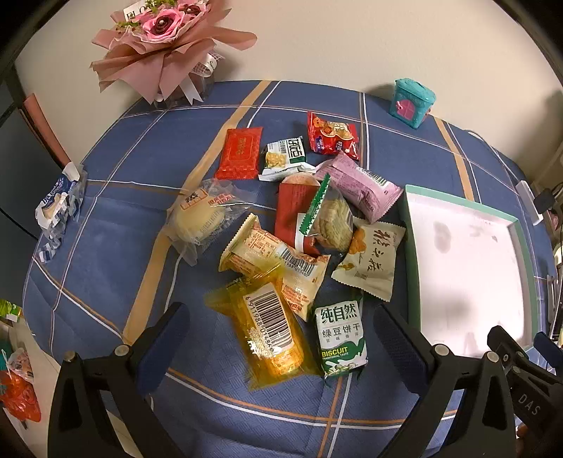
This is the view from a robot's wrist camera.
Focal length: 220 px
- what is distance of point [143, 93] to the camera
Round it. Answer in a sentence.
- In this image, the depth of point [143, 93] is roughly 26 centimetres.
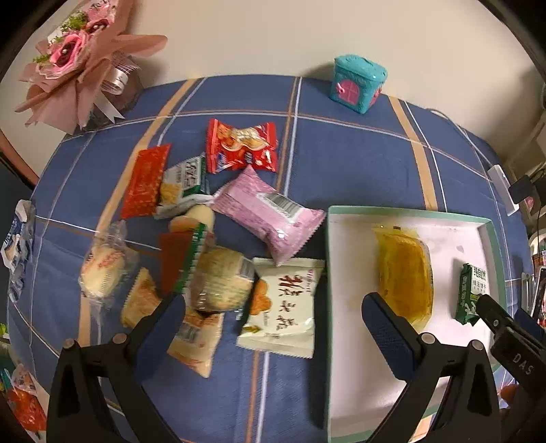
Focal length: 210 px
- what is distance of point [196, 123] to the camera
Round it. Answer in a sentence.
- In this image, the depth of point [196, 123] is roughly 28 centimetres.
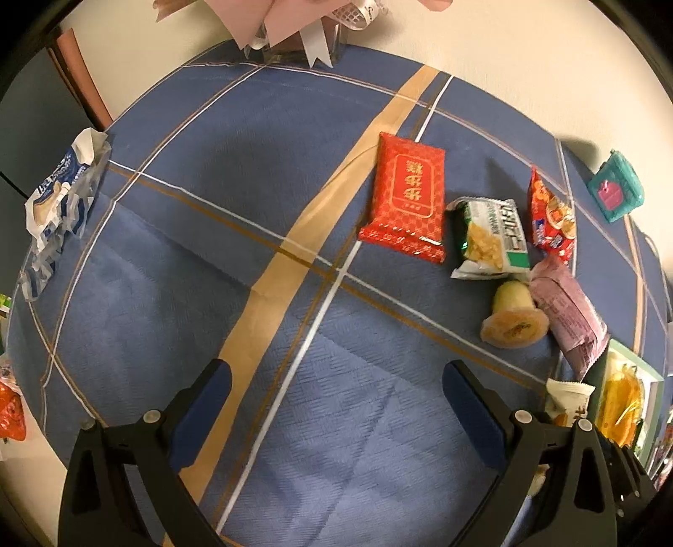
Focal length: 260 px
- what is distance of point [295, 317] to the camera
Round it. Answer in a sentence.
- In this image, the depth of point [295, 317] is roughly 16 centimetres.
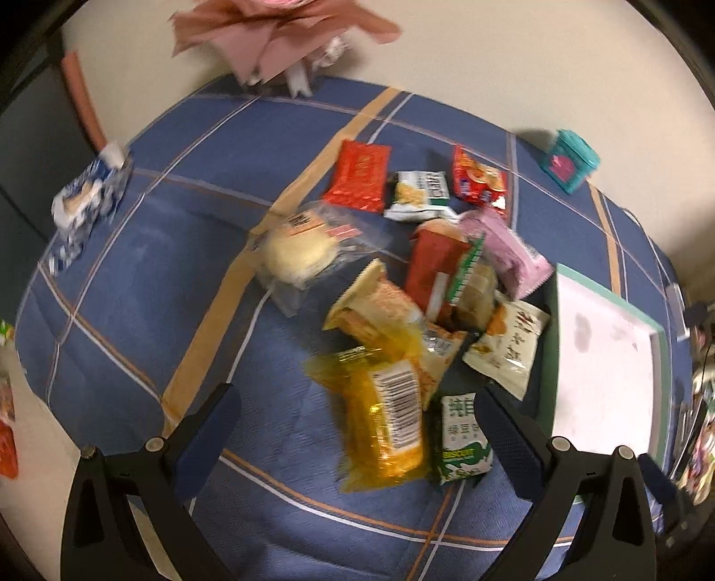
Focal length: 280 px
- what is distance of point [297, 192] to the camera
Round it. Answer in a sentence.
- In this image, the depth of point [297, 192] is roughly 26 centimetres.
